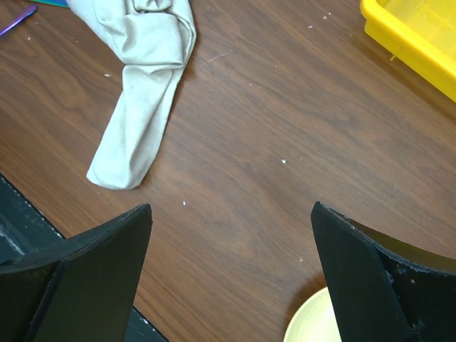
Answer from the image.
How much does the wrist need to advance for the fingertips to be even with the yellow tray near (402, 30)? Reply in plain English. 0.189 m along the approach axis.
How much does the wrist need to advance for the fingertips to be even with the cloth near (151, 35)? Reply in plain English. 0.266 m along the approach axis.
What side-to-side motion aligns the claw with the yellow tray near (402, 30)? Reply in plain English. About 0.160 m to the right.
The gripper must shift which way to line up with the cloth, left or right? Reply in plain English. For the cloth, it's left.
